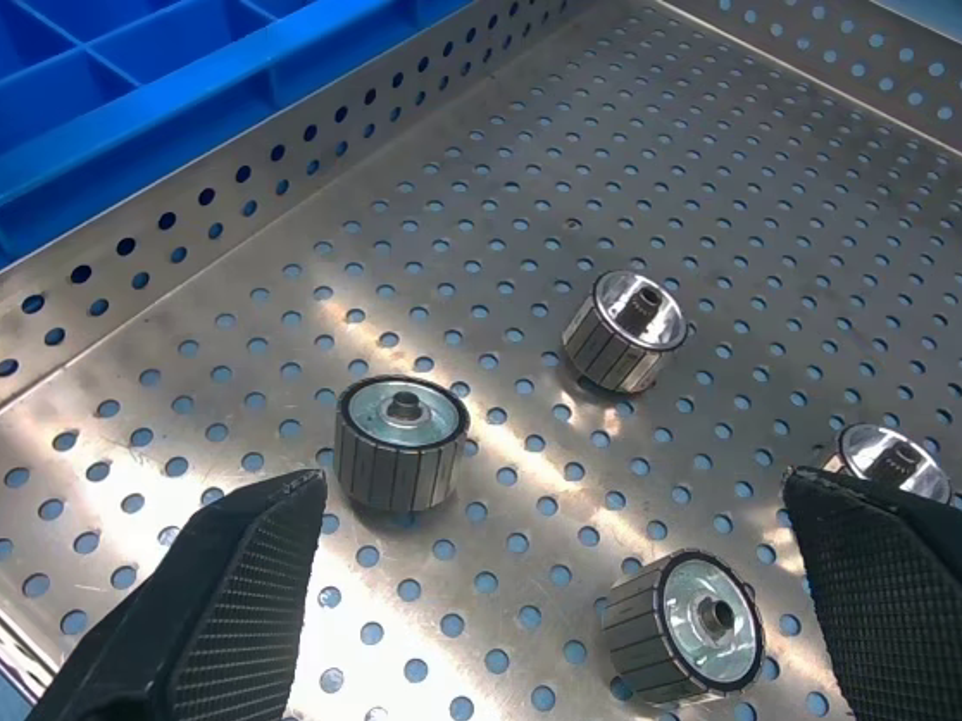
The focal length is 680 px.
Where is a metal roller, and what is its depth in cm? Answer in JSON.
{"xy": [400, 423], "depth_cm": 19.3}
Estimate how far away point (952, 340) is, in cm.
29.2
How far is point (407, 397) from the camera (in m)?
0.197
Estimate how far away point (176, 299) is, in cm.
23.9
